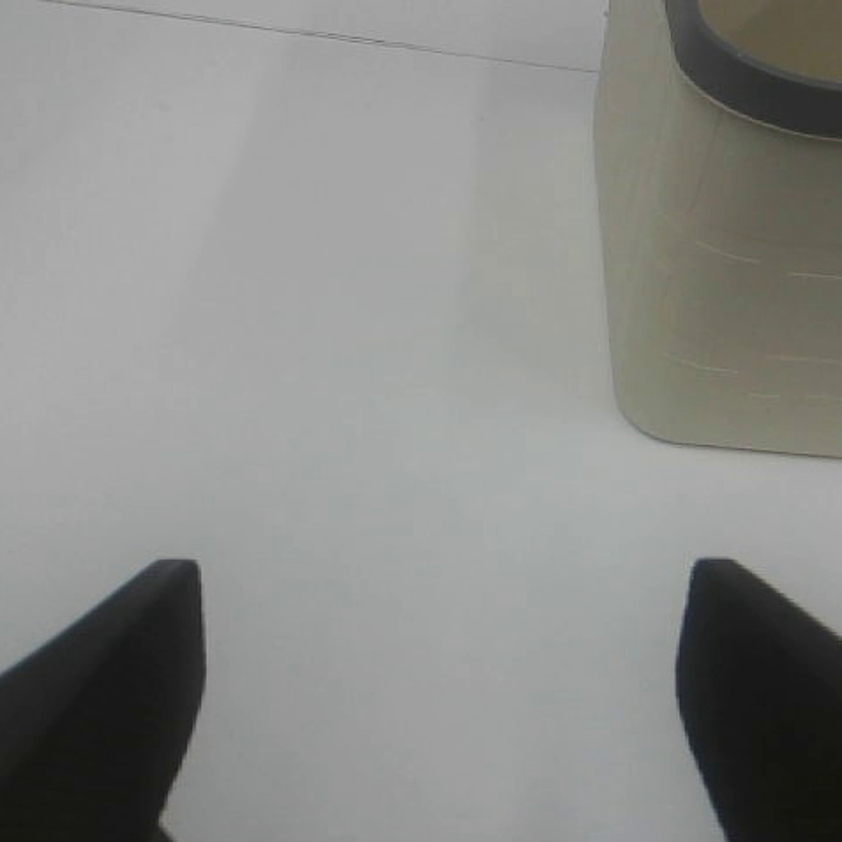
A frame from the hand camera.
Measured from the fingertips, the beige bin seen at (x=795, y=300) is 290 mm away.
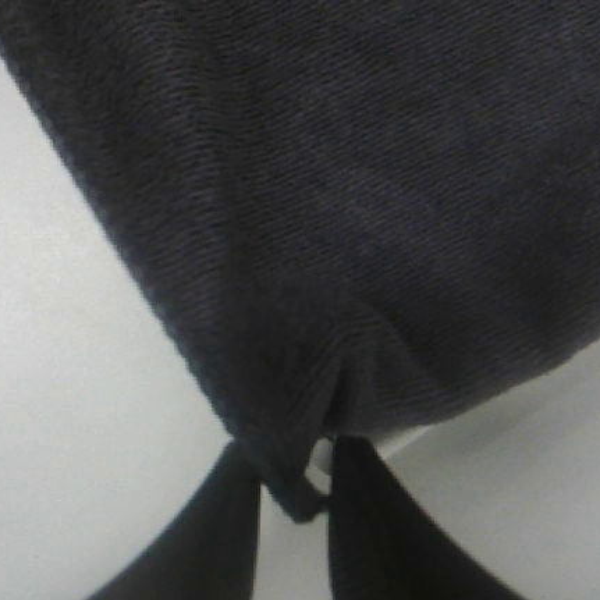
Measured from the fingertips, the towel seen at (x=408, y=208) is 56 mm away.
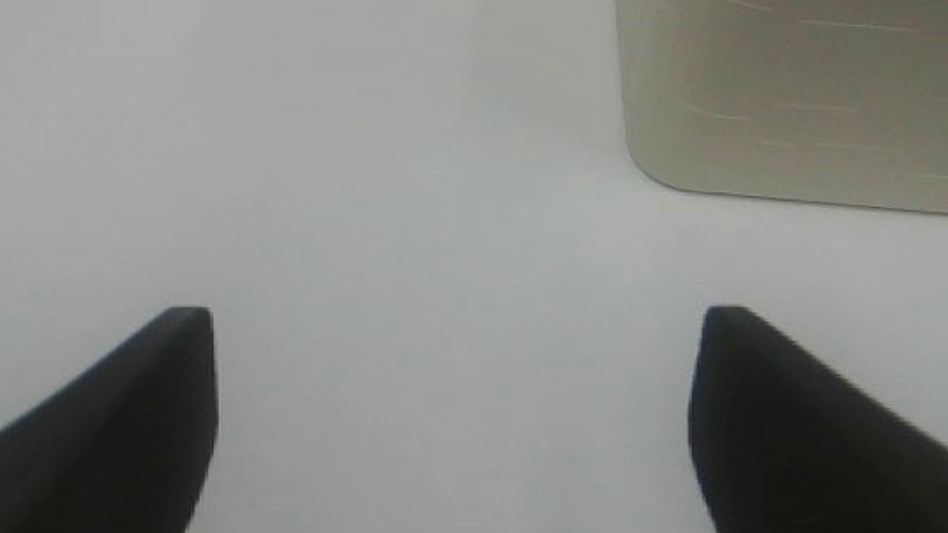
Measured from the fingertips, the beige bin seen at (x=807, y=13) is 278 mm away.
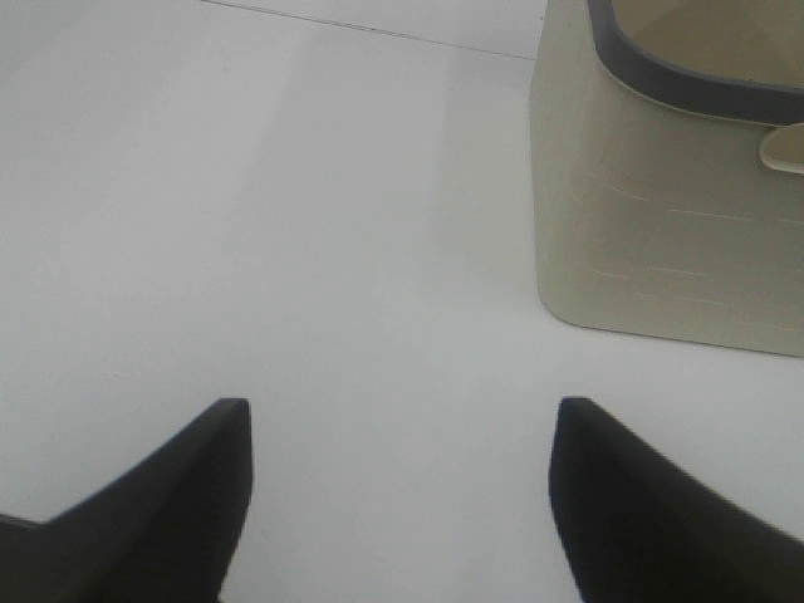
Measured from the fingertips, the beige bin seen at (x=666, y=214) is 285 mm away.
